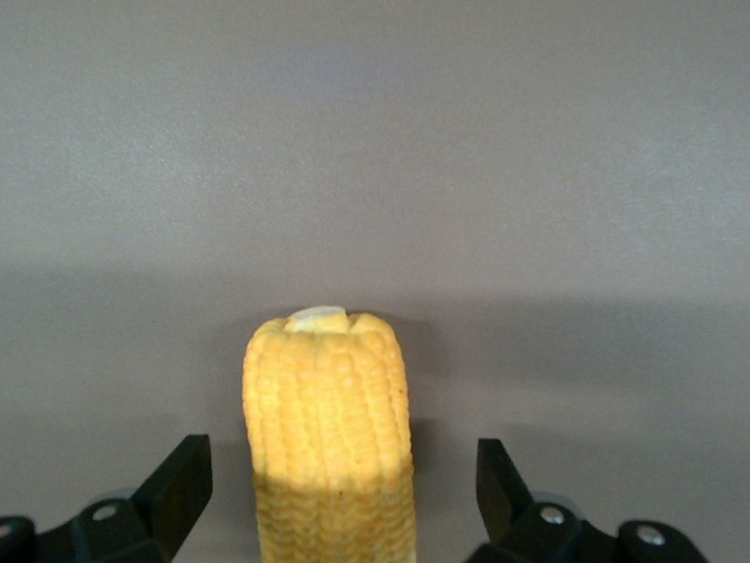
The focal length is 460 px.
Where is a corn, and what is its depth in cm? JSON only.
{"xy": [324, 380], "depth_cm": 12.2}
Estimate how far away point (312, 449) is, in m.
0.123
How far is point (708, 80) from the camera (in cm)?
15.3
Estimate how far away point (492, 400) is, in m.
0.164
